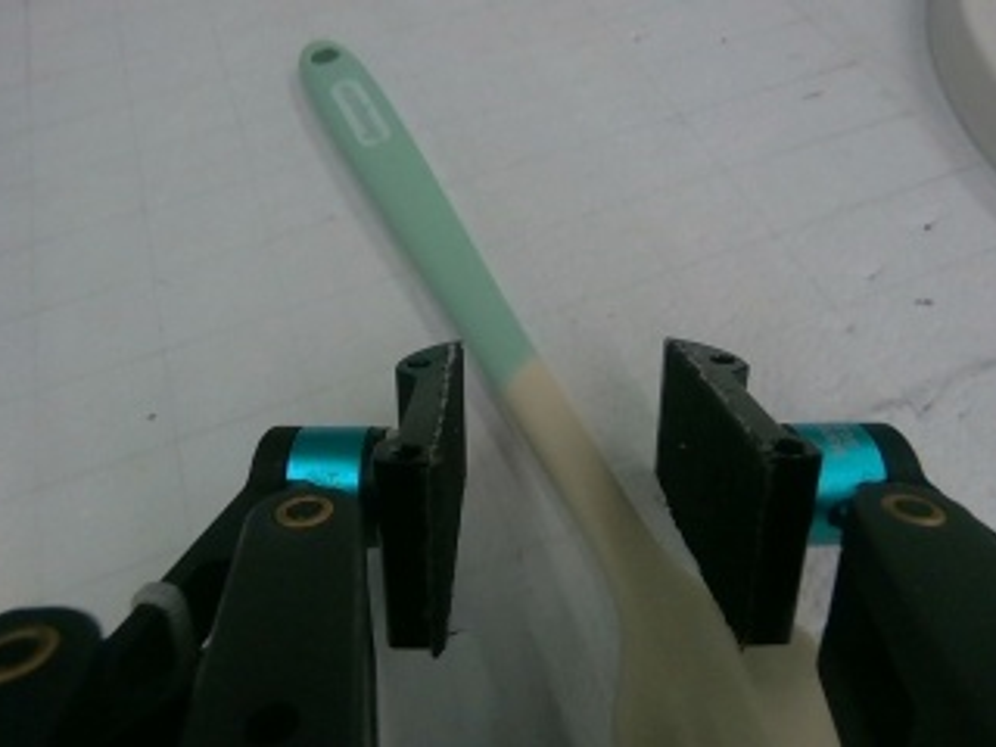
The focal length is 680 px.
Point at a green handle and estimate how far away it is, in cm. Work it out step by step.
Position in the image: (365, 126)
Endpoints: (389, 227), (441, 193)
Span in the image = sqrt((441 - 389)^2 + (227 - 193)^2) = 62 px
True span ≈ 1.3 cm
Distance from the camera = focal length * true span / span in the image = 680 * 1.3 / 62 = 14.3 cm
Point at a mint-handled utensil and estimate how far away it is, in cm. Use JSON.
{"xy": [686, 698], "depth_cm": 9.0}
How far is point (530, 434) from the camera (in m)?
0.112
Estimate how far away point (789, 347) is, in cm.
12.0
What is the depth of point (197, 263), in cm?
13.7
